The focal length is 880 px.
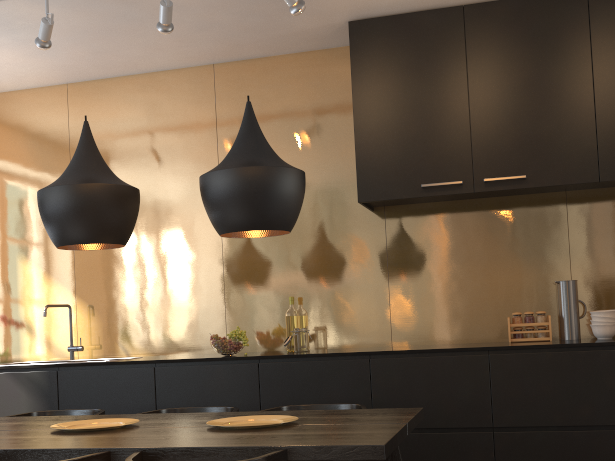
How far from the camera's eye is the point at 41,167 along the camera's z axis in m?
6.12

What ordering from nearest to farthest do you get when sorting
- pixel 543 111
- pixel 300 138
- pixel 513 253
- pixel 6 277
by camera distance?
1. pixel 543 111
2. pixel 513 253
3. pixel 300 138
4. pixel 6 277

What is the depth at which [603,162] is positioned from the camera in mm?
4795

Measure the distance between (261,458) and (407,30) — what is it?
3.19 metres

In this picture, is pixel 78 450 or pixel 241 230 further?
pixel 241 230

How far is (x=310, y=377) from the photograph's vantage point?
4828 millimetres

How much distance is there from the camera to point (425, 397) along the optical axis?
4.67 meters

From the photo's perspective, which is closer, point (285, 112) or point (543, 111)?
point (543, 111)

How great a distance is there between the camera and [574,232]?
525cm

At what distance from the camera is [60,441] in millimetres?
3102

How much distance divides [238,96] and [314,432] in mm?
3233

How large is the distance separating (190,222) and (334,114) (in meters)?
1.17

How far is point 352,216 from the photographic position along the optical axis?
557cm

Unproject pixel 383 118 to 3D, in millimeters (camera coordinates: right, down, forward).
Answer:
(430, -632, 5095)

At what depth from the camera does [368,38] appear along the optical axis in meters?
5.16

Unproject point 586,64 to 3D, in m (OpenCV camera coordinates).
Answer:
(1.49, -0.88, 4.86)

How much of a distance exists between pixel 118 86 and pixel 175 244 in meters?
1.16

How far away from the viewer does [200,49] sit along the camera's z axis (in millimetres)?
5568

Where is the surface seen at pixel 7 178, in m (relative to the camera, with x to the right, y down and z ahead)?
(-2.11, -0.36, 6.18)

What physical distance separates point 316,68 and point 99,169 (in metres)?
2.48

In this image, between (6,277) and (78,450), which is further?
(6,277)

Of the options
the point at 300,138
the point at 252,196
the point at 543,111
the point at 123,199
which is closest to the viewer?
the point at 252,196

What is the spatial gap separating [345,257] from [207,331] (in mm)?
1031
